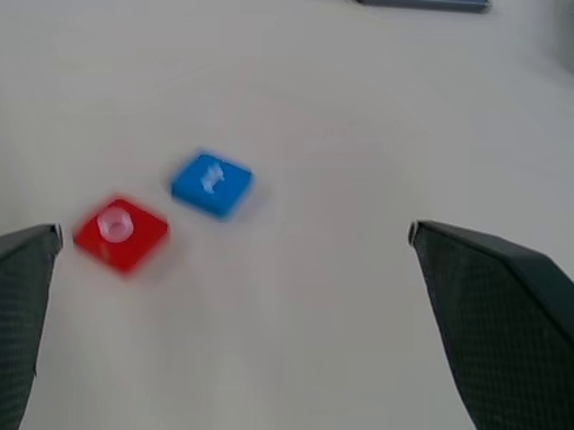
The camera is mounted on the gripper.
If I'm facing the camera, should I look to my right or left of the red square tile at (121, 231) to find the blue square tile at (211, 183)?
Answer: left
Suppose someone pokes the red square tile at (121, 231) so it slides left in the picture; does it go toward the centre or away from the centre of the frame?
Answer: away from the centre
